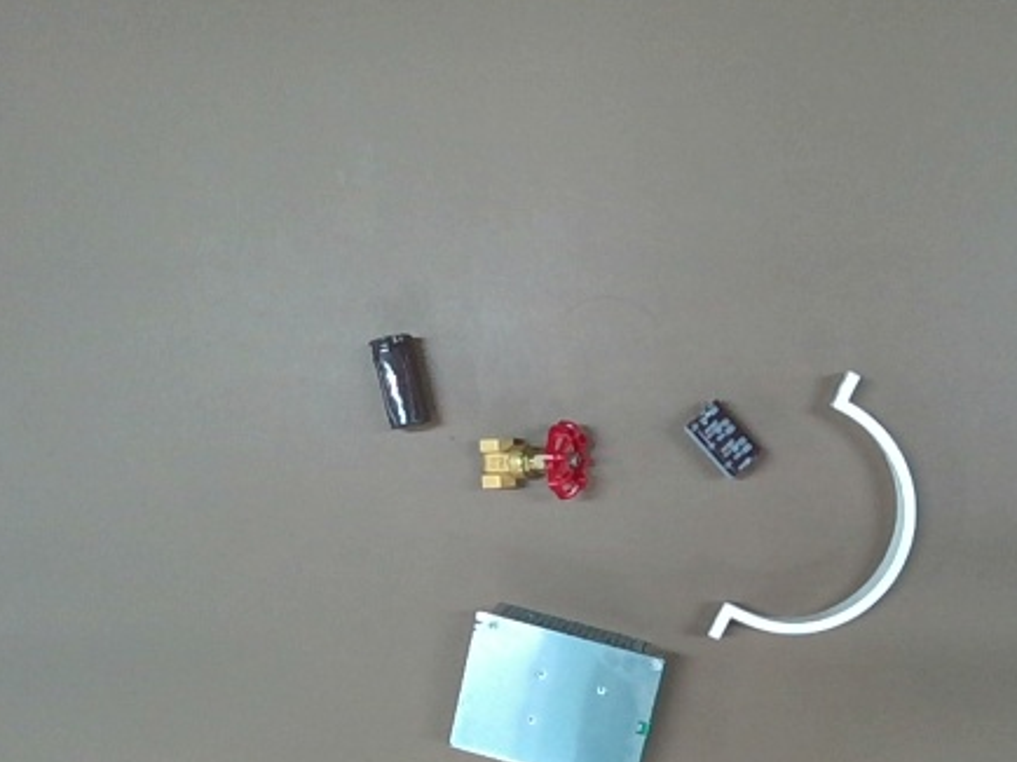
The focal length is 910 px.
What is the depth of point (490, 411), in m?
0.63
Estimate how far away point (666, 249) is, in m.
0.61
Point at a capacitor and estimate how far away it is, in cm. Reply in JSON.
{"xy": [401, 381], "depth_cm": 61.1}
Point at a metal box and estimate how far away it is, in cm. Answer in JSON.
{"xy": [561, 704], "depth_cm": 61.2}
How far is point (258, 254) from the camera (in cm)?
63.6
